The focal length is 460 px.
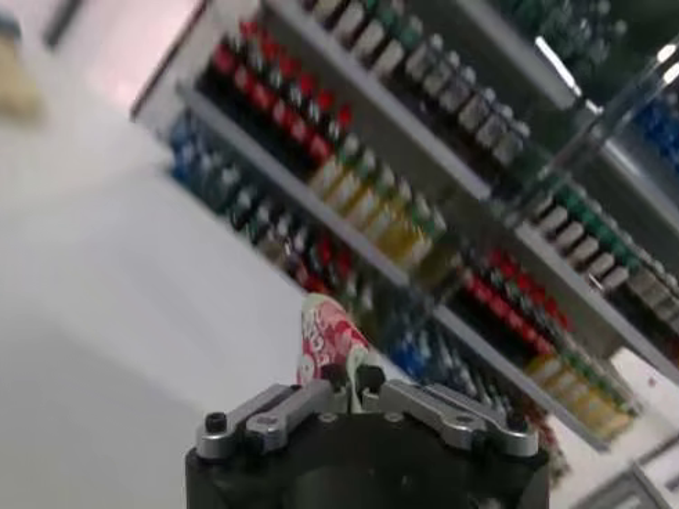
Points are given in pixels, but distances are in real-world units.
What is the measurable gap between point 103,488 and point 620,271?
5.255 ft

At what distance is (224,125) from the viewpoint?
4.174 ft

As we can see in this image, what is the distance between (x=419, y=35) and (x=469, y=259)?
0.64 m

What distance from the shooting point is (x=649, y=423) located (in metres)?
1.97

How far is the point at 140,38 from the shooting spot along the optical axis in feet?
6.08

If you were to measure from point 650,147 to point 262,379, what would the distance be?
148.0 centimetres

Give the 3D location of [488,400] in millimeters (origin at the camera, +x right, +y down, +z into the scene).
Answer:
(511, 500, 1571)

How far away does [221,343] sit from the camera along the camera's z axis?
0.39 meters

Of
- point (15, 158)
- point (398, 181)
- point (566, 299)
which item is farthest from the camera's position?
point (566, 299)

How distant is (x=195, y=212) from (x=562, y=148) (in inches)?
42.31

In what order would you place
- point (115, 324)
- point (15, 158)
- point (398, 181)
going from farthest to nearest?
point (398, 181) → point (15, 158) → point (115, 324)

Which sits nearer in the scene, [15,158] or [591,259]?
[15,158]

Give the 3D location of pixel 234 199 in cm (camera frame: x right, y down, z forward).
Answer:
(-32.0, -16.5, 137.7)

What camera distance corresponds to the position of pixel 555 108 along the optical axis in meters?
1.39

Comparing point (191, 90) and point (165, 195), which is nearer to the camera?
point (165, 195)

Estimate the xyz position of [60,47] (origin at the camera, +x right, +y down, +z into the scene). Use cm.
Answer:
(-116.4, -85.9, 185.6)

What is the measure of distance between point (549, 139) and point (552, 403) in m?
0.87

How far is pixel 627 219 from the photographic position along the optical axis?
65.90 inches

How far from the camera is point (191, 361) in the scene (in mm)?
349

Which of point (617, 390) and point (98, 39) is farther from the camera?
point (98, 39)

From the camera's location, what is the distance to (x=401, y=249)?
1424 millimetres

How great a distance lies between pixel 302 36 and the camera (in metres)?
1.52

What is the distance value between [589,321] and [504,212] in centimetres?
88.3
